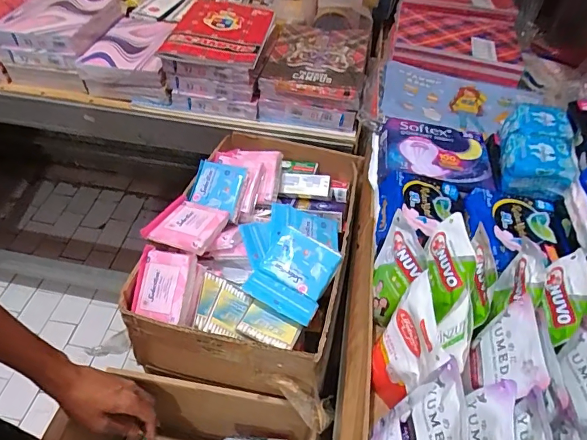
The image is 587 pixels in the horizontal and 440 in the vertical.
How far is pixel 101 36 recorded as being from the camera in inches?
32.50

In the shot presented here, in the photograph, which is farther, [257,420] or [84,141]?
[84,141]

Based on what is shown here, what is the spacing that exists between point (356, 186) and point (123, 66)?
18.53 inches

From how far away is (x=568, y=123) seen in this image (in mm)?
615

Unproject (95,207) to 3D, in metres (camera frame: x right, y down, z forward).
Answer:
(-0.781, -0.050, 1.640)

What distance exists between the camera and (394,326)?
0.42 meters

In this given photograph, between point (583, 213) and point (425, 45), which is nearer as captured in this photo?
point (583, 213)

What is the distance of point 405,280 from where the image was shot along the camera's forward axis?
1.499ft

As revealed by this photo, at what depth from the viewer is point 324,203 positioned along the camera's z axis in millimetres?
717

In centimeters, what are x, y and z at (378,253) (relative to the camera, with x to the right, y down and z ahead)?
(10.6, 4.2, 52.9)

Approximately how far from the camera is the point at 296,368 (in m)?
0.52

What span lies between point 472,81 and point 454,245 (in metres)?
0.55

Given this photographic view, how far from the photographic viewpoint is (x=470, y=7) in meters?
1.02

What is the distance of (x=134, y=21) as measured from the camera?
0.90 m

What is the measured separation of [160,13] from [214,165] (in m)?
0.49

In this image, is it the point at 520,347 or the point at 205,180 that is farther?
the point at 205,180

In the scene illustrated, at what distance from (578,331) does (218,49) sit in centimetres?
67.2

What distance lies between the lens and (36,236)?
61.49 inches

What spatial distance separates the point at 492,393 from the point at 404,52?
28.61 inches

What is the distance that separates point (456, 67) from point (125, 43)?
0.67 meters

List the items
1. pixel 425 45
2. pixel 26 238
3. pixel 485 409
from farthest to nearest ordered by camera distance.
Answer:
pixel 26 238, pixel 425 45, pixel 485 409

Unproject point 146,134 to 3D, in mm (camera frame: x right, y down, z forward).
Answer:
(-288, -167, 818)

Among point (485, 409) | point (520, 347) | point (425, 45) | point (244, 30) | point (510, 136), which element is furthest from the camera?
point (425, 45)
